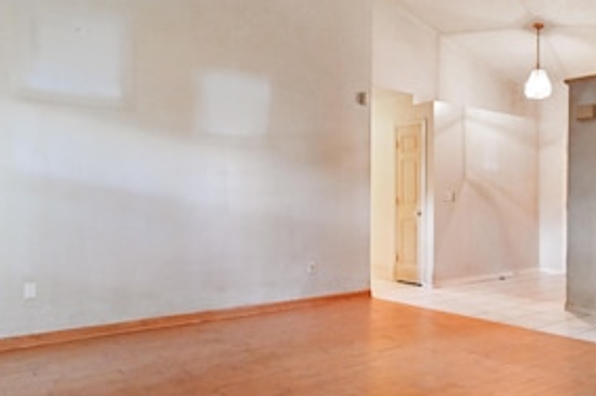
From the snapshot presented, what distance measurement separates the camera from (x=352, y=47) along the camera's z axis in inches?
237

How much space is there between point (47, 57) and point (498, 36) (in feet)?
16.8

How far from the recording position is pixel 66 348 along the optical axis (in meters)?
4.35

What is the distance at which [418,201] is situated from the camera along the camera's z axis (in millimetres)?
7009

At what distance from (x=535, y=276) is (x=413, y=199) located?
2093 mm

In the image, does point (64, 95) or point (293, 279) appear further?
point (293, 279)

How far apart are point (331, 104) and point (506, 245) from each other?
3.46 meters

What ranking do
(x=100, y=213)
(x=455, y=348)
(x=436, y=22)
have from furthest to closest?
(x=436, y=22) → (x=100, y=213) → (x=455, y=348)

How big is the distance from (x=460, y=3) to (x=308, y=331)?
4.03 metres

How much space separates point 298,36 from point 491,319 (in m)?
3.31

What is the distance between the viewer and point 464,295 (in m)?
6.10

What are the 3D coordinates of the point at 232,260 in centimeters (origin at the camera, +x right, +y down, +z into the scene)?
(-56, 58, 533)

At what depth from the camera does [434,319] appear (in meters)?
4.97

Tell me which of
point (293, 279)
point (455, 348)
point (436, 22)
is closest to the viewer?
point (455, 348)

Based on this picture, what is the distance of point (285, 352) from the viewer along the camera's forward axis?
4.04m

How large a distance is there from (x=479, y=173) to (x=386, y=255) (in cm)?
167

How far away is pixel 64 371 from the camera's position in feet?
12.4

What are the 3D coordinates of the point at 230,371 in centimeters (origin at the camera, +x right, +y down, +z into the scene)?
(-40, 111, 367)

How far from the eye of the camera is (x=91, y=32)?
15.4 feet

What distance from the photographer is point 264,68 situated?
5.51 metres

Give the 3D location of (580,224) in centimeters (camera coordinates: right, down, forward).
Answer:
(271, 25, 504)

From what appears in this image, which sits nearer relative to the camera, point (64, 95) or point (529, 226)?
point (64, 95)

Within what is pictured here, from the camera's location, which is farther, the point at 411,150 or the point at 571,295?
the point at 411,150
